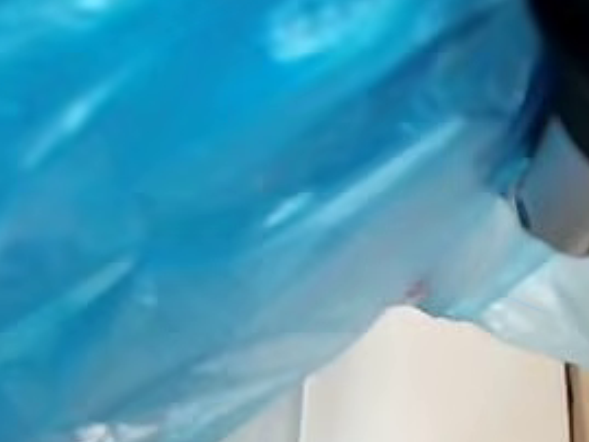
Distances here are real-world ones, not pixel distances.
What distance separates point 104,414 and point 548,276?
0.09 meters

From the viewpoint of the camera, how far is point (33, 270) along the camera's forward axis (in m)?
0.09

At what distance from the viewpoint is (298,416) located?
0.64 meters

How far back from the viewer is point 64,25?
0.07 metres

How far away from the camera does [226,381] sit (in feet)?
0.36

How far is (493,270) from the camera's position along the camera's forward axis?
118mm

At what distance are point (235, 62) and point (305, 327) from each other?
4.7 centimetres

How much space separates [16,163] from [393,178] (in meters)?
0.04

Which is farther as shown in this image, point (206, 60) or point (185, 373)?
point (185, 373)

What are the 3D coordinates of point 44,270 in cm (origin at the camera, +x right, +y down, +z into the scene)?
(-2.7, 0.5, 8.7)

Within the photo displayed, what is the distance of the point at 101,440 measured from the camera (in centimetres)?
10.8

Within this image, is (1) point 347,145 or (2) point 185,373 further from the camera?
(2) point 185,373

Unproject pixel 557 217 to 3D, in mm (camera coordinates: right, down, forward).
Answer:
(34, 0, 82)

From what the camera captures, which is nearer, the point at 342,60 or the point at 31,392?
the point at 342,60

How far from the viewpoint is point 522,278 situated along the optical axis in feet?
0.42

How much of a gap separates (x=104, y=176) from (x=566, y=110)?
5.1 cm

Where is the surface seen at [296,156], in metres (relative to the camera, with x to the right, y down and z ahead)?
(0.001, -0.008, 0.081)

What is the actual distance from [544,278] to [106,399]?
0.09 metres

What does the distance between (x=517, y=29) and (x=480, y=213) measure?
34 mm

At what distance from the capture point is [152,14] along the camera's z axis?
0.242 feet

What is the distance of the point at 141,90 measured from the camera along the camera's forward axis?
77 millimetres
